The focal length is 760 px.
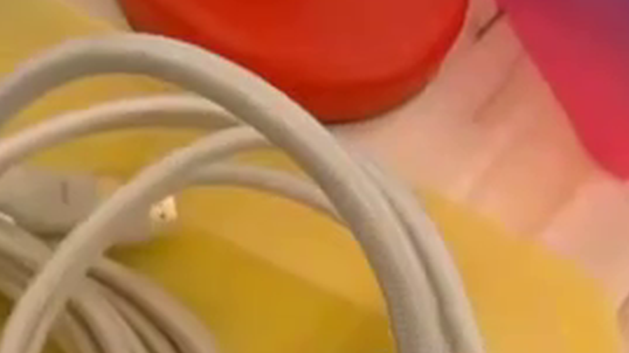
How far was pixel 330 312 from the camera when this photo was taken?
0.260m

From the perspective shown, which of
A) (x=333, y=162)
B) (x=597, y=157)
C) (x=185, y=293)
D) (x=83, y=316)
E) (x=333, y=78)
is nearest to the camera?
(x=333, y=162)

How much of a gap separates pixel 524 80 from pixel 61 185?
21.5 cm

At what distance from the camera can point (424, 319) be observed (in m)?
0.101

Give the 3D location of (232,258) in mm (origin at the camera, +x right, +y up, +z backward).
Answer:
(-28, -28, -260)

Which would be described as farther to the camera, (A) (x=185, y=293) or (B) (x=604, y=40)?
(B) (x=604, y=40)

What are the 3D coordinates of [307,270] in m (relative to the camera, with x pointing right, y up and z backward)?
(-0.002, -0.033, -0.265)

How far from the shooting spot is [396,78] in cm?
30.0

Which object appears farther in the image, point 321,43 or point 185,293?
point 321,43

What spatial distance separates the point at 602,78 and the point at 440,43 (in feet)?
0.227

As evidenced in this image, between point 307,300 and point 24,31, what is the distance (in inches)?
4.92

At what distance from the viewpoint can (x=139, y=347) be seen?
0.700ft

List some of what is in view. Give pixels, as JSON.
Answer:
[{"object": "cream USB cable", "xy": [92, 316]}]

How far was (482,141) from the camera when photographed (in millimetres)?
321

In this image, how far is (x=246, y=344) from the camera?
24.7 cm

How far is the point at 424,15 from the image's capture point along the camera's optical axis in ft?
1.019

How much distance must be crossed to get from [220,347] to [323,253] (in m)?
0.050

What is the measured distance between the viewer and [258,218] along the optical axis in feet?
0.876
